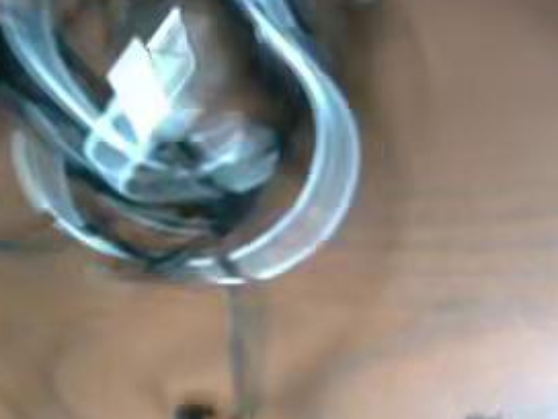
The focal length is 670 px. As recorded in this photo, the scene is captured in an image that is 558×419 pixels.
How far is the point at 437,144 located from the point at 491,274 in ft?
0.150

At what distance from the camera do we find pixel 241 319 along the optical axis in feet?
0.938

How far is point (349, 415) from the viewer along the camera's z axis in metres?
0.248

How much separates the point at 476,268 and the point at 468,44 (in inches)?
2.79

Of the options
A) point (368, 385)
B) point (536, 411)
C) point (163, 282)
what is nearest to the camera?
point (536, 411)

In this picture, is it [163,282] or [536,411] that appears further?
[163,282]

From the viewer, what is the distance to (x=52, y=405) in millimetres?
396

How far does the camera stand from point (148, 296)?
12.98 inches

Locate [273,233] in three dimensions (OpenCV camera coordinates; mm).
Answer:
(-2, 10, 270)

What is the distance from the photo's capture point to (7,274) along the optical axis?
434 millimetres

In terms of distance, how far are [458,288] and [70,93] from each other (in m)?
0.137

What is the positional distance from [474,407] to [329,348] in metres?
0.060

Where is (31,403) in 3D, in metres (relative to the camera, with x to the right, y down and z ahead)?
(-0.159, 0.125, 0.414)

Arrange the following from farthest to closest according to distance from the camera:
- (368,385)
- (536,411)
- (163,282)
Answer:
(163,282) → (368,385) → (536,411)

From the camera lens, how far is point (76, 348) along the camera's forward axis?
14.81 inches

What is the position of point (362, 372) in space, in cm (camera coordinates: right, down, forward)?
(3.0, 6.0, 24.4)

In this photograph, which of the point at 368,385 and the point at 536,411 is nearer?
the point at 536,411

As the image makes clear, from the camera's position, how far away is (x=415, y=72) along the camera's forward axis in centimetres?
23.0

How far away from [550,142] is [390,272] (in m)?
0.068

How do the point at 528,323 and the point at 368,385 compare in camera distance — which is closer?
the point at 528,323

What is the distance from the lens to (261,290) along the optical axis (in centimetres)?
27.7

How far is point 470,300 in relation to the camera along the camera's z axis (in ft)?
0.709

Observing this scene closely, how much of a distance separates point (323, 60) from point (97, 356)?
20.9 cm
